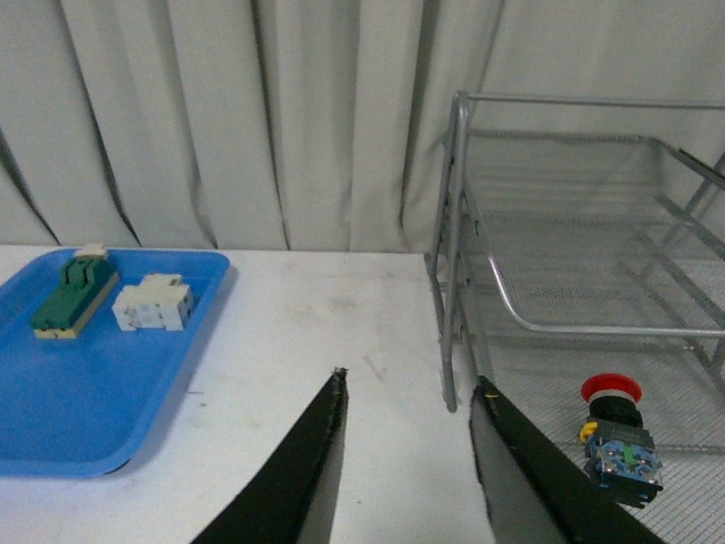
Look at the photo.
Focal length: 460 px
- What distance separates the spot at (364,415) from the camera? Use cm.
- Roughly 42.6 cm.
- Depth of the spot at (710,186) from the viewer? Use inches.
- Roughly 18.7 in.
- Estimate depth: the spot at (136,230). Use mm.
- Roughly 631 mm.
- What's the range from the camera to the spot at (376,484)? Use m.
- Roughly 0.367 m.
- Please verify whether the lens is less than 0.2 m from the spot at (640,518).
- No.
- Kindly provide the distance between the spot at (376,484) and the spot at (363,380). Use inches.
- Roughly 4.5 in.
